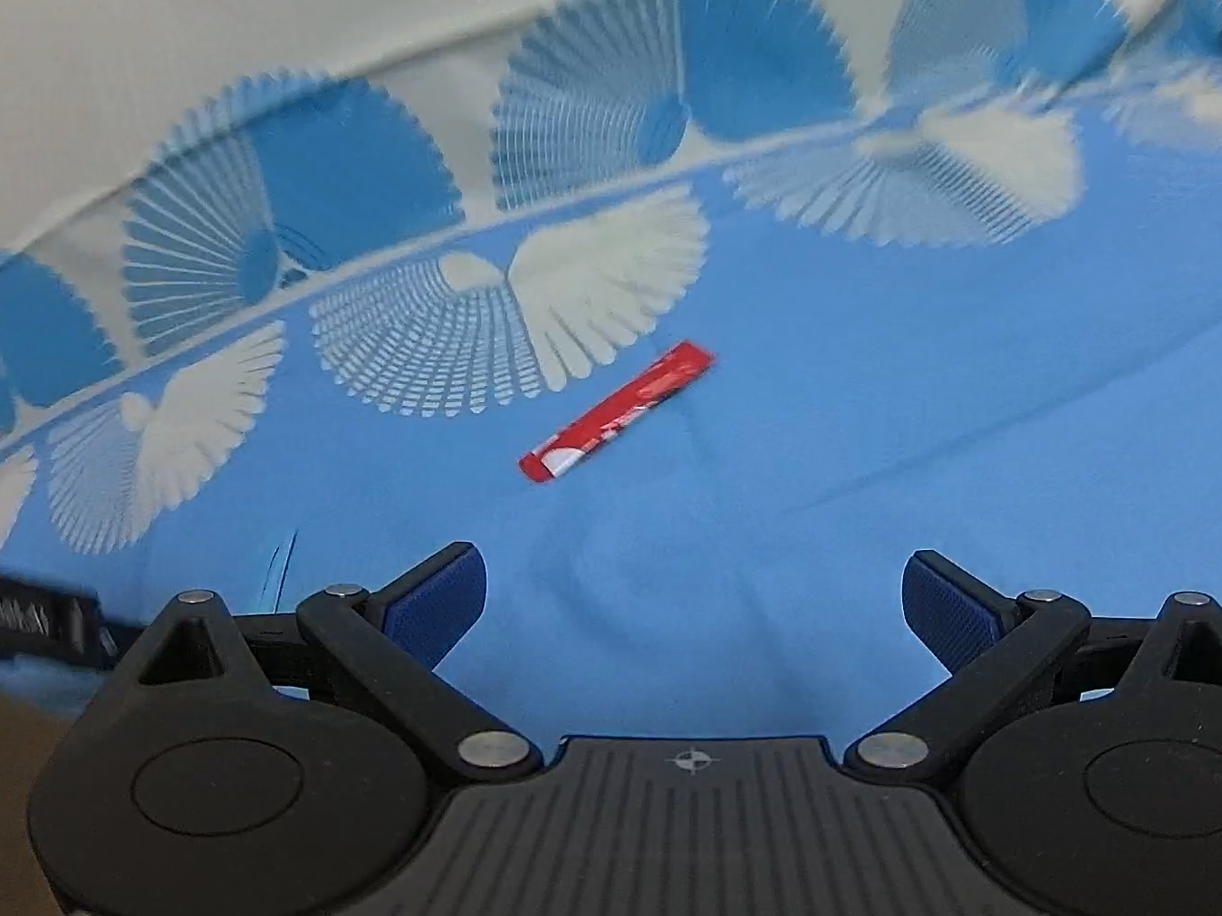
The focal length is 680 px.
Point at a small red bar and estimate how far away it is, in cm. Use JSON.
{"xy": [683, 361], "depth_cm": 32.7}
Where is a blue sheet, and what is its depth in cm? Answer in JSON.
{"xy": [1081, 315], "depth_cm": 31.0}
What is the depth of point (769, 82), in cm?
44.3
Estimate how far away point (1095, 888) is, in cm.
3.4
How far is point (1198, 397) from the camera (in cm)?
26.0
